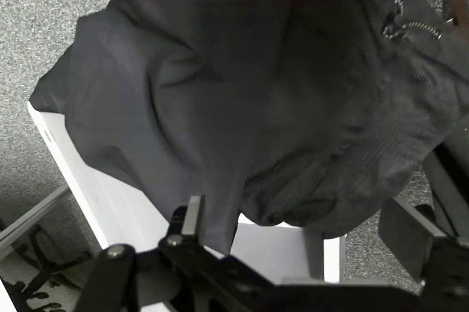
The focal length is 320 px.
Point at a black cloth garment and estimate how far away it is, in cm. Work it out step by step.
Pixel: (273, 105)
Opposite edges: (65, 126), (453, 126)
Apparent span = 453 − 65 = 388 px
True span ≈ 38.5 cm
Depth = focal length × true span ÷ apparent span = 320 × 38.5 ÷ 388 = 31.8 cm
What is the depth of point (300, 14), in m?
0.283
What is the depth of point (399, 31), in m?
0.264
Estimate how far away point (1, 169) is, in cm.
186.9
